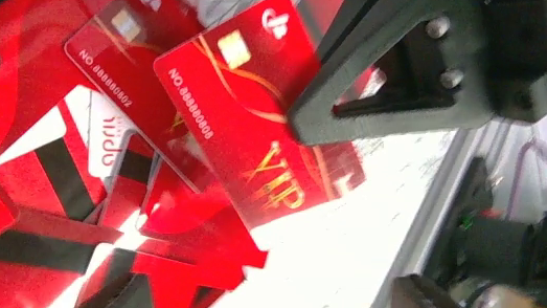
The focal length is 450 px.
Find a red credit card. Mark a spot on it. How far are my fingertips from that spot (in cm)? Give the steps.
Where the fingertips would meet: pixel (273, 297), depth ~ 9.5 cm
Red credit card: pixel (235, 74), depth ~ 15.8 cm
Forward = object depth - fingertip depth = 15.8 - 9.5 = 6.3 cm
Right of the fingertips ~ -1.2 cm
Down from the fingertips ~ -5.5 cm
Straight-line distance = sqrt(forward**2 + right**2 + down**2) = sqrt(6.3**2 + (-1.2)**2 + (-5.5)**2) = 8.4 cm
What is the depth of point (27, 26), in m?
0.15
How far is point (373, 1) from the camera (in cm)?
18.1
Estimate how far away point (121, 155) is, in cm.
18.0
